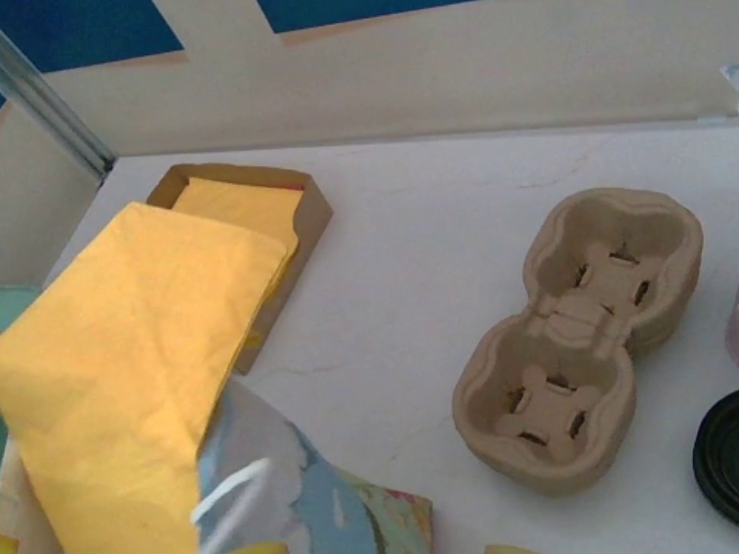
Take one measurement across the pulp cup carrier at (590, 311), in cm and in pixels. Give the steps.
True size ~ 21.9 cm
Edges: (508, 474), (650, 192)
Size in the image = sqrt((650 - 508)**2 + (474 - 192)**2) = 316 px
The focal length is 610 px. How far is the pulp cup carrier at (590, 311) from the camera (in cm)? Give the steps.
Distance from the camera = focal length * true size / size in the image = 610 * 21.9 / 316 = 42.3 cm
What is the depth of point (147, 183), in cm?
81.3
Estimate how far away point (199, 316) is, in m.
0.243
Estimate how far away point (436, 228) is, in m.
0.593
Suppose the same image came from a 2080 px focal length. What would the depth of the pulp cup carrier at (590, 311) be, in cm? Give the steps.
Distance from the camera = focal length * true size / size in the image = 2080 * 21.9 / 316 = 144.2 cm
